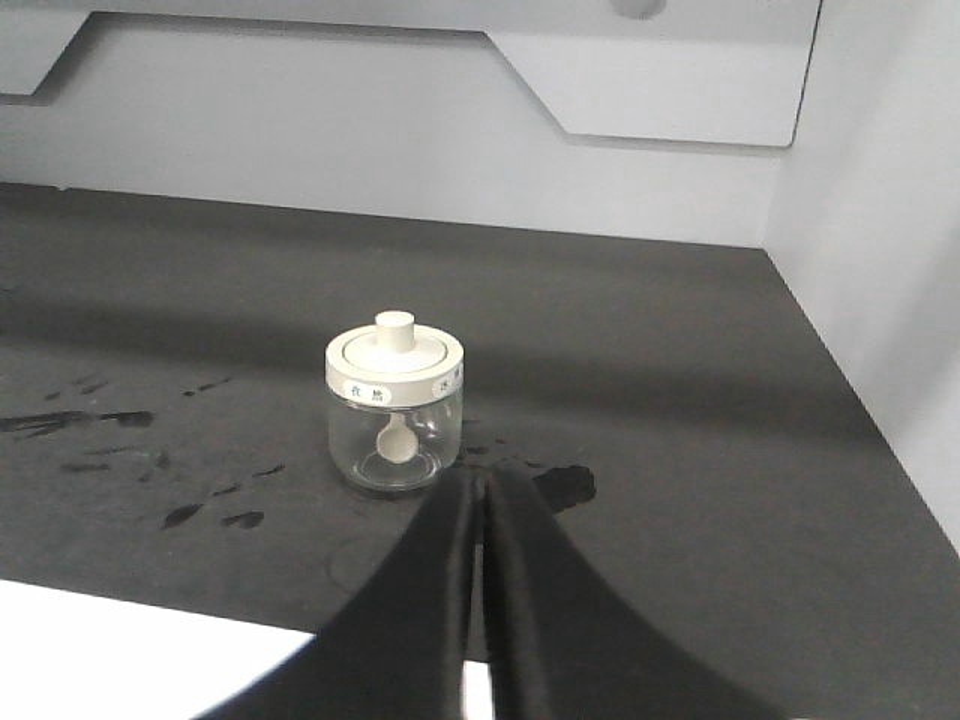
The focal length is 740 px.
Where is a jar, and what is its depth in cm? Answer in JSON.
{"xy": [395, 371], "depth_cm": 40.9}
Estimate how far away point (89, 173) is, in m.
1.06
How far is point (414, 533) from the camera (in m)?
0.10
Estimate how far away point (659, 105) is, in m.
0.86
